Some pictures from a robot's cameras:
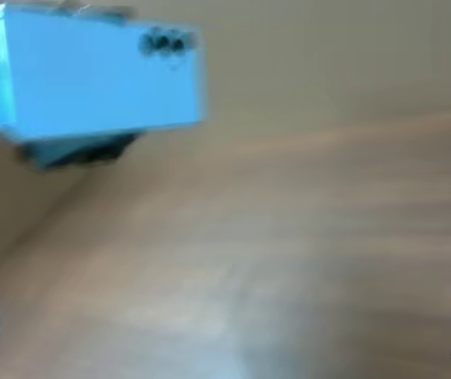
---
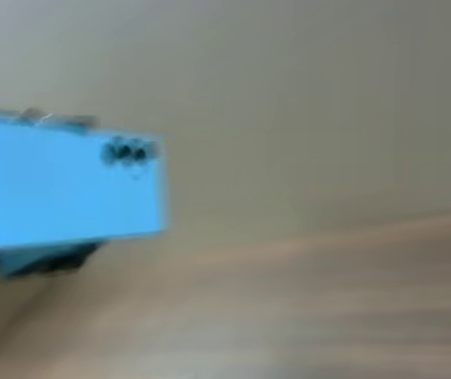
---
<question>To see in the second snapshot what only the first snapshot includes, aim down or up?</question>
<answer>down</answer>
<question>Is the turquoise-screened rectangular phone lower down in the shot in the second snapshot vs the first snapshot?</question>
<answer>yes</answer>
